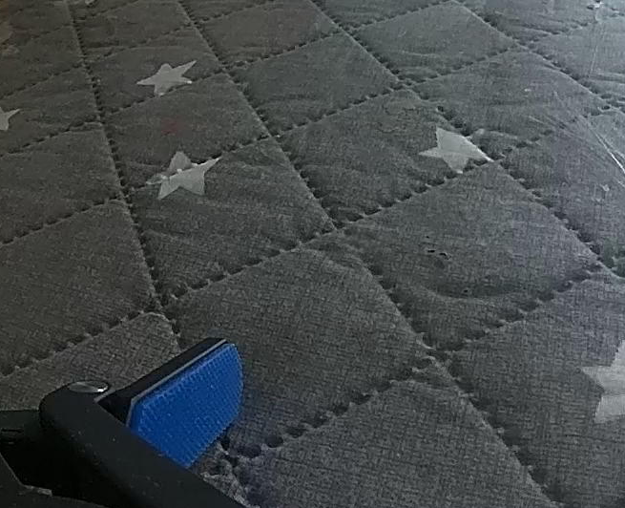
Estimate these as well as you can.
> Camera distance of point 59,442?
9.4 cm.
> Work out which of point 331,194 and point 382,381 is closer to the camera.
Point 382,381.
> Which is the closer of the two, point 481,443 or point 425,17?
Point 481,443.
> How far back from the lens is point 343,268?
18.0 cm.
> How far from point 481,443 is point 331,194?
8.9 cm.
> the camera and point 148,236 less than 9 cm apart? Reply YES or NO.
NO.
